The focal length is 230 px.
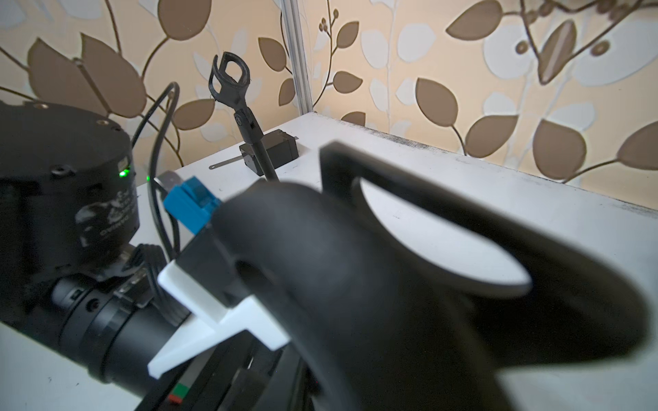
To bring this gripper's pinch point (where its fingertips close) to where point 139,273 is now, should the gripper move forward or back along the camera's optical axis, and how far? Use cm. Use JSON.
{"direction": "forward", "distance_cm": 3.4}

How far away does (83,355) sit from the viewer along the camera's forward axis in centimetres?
11.3

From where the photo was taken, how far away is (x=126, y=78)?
47.3 cm

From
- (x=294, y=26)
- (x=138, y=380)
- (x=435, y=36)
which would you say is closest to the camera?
(x=138, y=380)

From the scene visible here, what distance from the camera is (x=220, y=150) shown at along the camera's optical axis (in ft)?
2.143

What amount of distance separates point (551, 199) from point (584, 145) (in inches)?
3.88

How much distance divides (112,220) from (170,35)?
1.860ft

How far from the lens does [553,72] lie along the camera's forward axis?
34.3 cm

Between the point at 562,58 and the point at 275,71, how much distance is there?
2.075 feet

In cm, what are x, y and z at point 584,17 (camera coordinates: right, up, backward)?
(32.8, 22.5, -30.1)

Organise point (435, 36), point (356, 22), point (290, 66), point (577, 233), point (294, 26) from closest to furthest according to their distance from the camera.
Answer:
point (577, 233) < point (435, 36) < point (356, 22) < point (294, 26) < point (290, 66)

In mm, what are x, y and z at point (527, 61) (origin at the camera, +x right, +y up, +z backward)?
(300, 202, -357)

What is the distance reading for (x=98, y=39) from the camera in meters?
0.430

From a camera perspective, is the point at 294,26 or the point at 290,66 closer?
the point at 294,26

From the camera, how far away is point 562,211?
1.094ft

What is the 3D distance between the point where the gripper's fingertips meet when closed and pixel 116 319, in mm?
112

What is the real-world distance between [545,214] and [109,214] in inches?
18.44

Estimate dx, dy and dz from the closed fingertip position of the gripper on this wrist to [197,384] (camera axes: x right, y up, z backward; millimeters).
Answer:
(-61, -25, -6)

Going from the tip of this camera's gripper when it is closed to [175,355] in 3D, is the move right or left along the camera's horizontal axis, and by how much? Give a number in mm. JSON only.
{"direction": "left", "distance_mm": 71}

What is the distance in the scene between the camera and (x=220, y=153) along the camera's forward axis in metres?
0.588

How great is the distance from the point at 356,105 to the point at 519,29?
35.7cm

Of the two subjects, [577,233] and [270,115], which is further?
[270,115]

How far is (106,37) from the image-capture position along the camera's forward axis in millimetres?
435

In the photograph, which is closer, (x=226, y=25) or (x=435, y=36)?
(x=435, y=36)

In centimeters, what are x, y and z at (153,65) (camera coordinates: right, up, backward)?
(-38.9, 27.2, -49.4)

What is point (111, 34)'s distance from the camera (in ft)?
1.437

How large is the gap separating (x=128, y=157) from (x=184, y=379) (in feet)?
0.330
